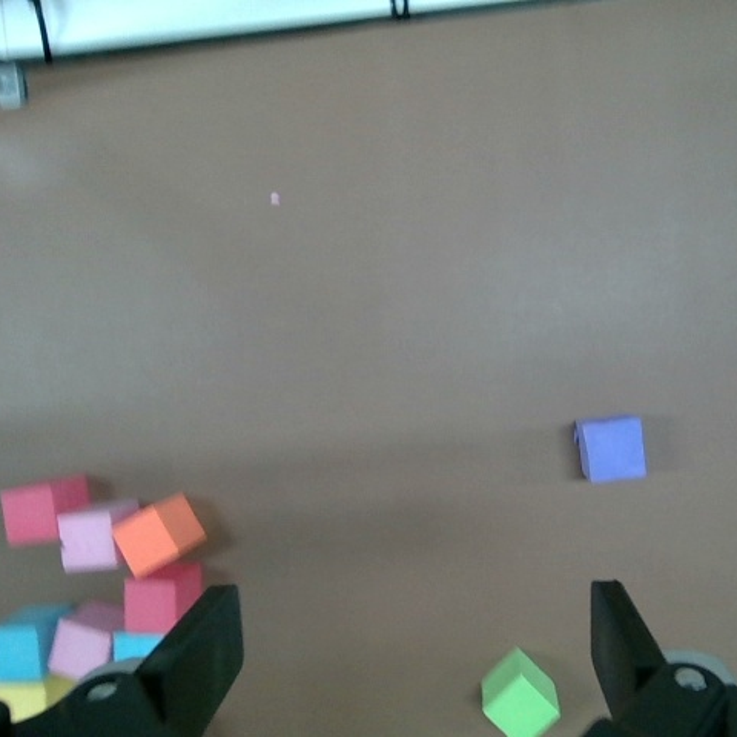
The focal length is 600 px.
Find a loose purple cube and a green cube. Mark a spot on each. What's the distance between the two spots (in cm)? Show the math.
Loose purple cube: at (611, 447), depth ≈ 62.0 cm
Green cube: at (521, 693), depth ≈ 63.4 cm
Offset across the image ≈ 28.2 cm
Depth offset = 63.4 − 62.0 = 1.4 cm
Distance = √(offset across the image² + depth offset²) = √(28.2² + 1.4²) = 28.2 cm
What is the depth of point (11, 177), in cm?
71.0
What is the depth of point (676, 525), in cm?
67.5
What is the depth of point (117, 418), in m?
0.71
